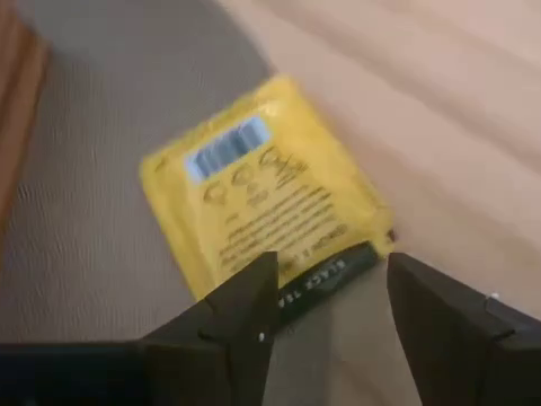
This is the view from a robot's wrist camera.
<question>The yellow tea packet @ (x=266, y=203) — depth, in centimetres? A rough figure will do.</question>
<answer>12</answer>
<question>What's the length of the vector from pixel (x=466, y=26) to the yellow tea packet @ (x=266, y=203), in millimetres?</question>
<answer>104</answer>
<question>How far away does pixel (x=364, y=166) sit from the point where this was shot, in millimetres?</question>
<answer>126</answer>
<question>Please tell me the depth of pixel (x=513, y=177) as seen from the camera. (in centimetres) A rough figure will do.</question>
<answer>11</answer>
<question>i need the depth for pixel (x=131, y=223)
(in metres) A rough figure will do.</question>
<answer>0.14</answer>
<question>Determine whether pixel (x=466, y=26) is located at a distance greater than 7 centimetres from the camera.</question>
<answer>yes</answer>
